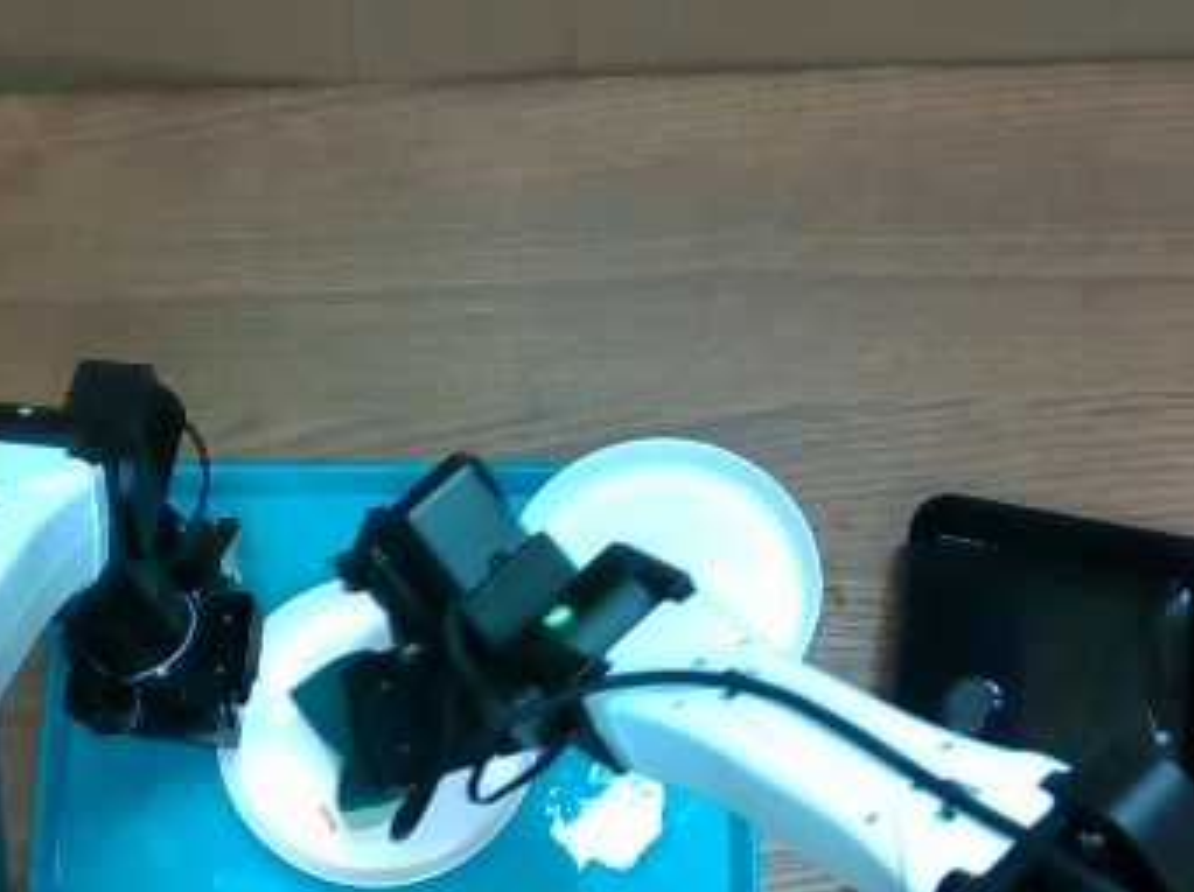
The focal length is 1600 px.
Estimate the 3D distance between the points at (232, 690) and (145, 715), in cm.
5.1
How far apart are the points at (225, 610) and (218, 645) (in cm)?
2.1
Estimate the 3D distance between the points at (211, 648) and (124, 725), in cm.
6.2
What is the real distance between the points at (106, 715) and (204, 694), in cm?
5.8
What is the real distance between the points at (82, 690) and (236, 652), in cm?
8.6
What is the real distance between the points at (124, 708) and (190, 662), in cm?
4.3
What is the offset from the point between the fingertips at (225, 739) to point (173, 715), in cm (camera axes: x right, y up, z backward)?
-1.8, 1.8, 7.9
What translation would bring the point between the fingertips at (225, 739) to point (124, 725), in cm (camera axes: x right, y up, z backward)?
-4.4, 1.3, 8.0
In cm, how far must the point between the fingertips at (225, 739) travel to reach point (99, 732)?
9.3
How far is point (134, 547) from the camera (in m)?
0.717
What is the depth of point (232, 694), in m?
0.803
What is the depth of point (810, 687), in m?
0.547
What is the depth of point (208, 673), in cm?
81.5
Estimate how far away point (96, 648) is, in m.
0.784
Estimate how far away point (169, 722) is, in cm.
83.1
